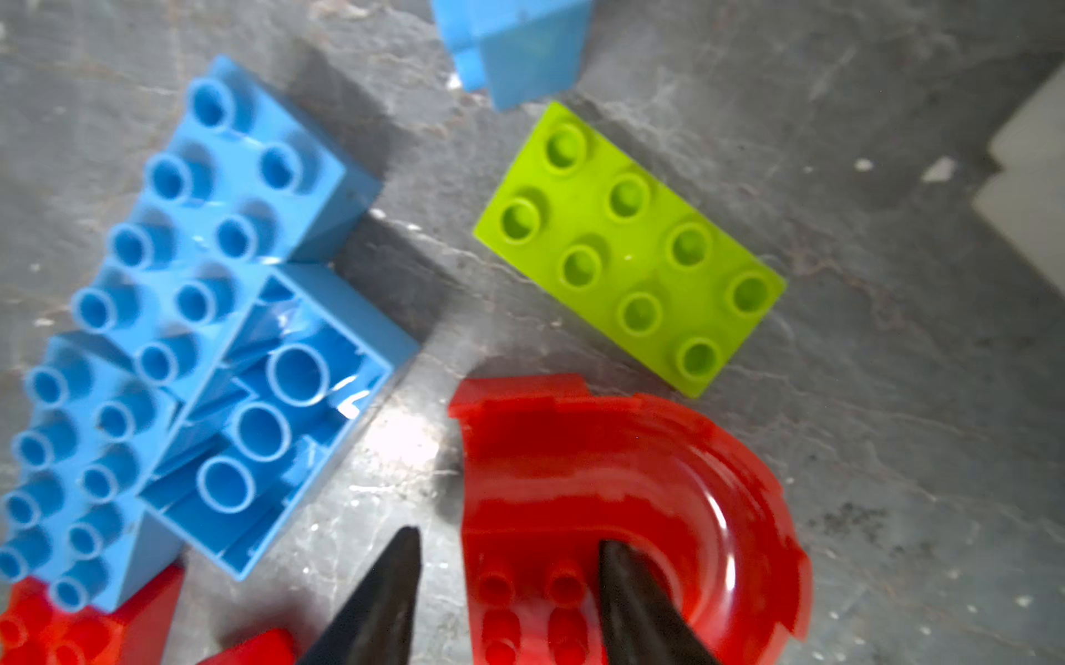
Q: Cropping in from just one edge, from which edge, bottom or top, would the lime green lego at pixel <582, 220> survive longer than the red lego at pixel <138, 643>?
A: bottom
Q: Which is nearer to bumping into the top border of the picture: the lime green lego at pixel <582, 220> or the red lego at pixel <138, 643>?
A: the lime green lego
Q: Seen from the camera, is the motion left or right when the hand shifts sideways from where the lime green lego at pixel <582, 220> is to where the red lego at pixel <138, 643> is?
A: left
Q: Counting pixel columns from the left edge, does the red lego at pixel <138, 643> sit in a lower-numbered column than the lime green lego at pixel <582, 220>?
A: yes
